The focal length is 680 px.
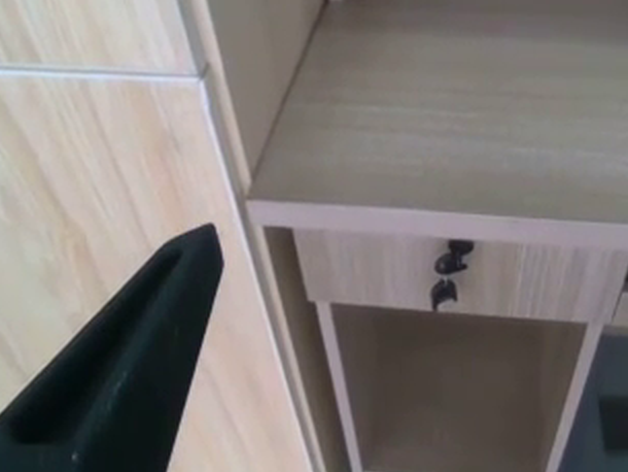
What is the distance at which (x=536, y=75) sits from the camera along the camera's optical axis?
22.54 inches

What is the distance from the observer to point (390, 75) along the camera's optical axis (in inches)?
23.33

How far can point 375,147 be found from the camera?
53.3 cm

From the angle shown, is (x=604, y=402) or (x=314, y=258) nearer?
(x=314, y=258)

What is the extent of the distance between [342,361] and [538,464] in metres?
0.336

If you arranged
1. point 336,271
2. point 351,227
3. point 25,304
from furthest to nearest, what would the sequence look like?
point 25,304 → point 336,271 → point 351,227

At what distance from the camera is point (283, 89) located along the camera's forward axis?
22.85 inches

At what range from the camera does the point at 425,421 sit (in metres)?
0.892

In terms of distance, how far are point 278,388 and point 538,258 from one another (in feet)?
0.993

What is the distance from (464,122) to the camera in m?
0.541

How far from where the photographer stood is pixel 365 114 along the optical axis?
1.842ft

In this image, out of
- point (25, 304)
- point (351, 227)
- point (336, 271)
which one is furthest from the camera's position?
point (25, 304)

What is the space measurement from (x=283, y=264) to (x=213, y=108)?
170 mm

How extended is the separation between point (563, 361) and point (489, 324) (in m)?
0.275

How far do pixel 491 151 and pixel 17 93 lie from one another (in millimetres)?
332

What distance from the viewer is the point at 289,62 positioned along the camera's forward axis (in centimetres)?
58.8

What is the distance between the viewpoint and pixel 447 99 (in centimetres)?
56.3

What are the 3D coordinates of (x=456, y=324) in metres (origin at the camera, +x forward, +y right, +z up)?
(0.982, 0.217, -0.130)

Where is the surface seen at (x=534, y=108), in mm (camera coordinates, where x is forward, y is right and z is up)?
(544, 186, 107)

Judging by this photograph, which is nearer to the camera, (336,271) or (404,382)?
(336,271)

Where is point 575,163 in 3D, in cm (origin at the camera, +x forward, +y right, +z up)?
(49.7, 20.3, 5.6)

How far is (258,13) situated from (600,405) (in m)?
0.778

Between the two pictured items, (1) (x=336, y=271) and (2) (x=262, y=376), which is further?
(2) (x=262, y=376)
